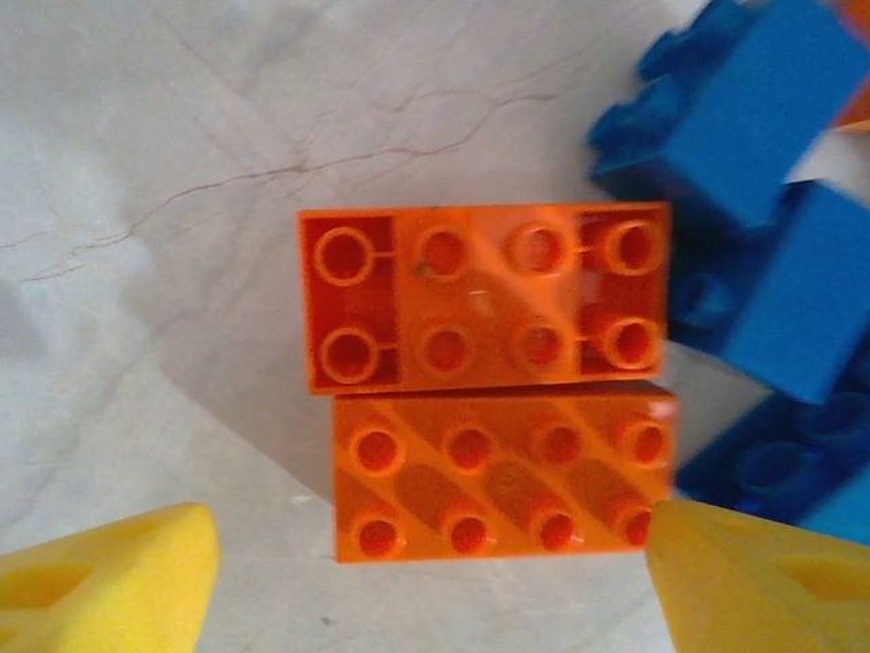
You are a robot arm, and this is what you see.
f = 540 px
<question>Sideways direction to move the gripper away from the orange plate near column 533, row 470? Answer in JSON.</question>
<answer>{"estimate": "left"}</answer>
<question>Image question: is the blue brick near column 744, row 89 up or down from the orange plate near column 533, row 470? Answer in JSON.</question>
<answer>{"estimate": "up"}</answer>
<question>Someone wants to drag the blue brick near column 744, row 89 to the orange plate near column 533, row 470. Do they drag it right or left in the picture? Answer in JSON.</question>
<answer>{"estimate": "left"}</answer>
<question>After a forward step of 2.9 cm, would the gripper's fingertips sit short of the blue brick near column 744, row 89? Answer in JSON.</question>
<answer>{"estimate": false}</answer>
